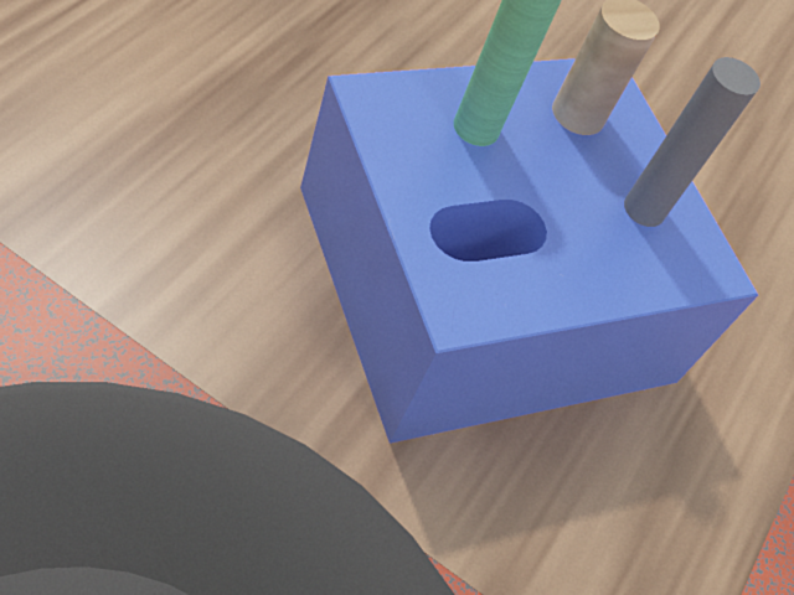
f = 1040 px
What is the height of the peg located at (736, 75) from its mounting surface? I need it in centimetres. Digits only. 5
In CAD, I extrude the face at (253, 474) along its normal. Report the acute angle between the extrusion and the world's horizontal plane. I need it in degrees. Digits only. 77
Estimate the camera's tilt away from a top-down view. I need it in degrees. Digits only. 36
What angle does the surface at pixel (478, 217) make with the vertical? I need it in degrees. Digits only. 0
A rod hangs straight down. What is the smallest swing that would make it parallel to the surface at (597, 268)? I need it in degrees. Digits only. 90
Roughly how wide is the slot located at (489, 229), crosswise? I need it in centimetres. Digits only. 2
